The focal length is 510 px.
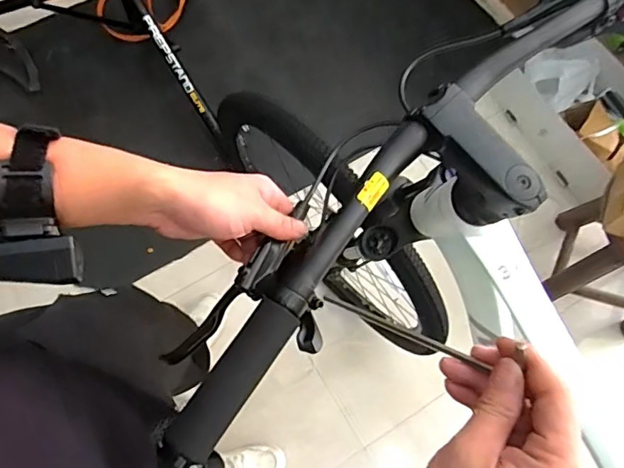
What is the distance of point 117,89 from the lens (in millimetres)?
1780

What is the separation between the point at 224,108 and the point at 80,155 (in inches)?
27.93

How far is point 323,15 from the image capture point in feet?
5.939

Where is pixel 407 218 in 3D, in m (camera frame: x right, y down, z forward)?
(0.115, -0.019, 0.617)

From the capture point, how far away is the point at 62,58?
1.696m

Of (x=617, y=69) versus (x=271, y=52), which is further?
(x=271, y=52)

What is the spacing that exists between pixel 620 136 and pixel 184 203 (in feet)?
4.736

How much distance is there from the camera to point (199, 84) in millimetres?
1754

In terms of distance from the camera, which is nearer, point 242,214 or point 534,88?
point 242,214

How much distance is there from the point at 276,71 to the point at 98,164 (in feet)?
5.041

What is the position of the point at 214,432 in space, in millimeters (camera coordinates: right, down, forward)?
(-71, 145, 373)

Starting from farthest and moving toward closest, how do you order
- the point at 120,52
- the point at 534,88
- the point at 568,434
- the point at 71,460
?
the point at 120,52 → the point at 534,88 → the point at 71,460 → the point at 568,434

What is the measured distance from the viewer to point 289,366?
1.342m

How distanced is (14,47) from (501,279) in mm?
1857

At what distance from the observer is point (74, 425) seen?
32.3cm

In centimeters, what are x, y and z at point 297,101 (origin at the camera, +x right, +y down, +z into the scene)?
(-5.2, -47.0, 181.2)

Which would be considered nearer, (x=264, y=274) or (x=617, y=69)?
(x=264, y=274)

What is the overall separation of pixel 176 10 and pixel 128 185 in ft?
5.291

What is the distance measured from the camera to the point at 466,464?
0.855 ft

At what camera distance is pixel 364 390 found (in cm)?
133.5

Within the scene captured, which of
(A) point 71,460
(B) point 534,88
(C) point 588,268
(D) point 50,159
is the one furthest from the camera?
(B) point 534,88

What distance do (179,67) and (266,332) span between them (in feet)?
4.413

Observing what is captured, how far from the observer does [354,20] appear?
1.827 m
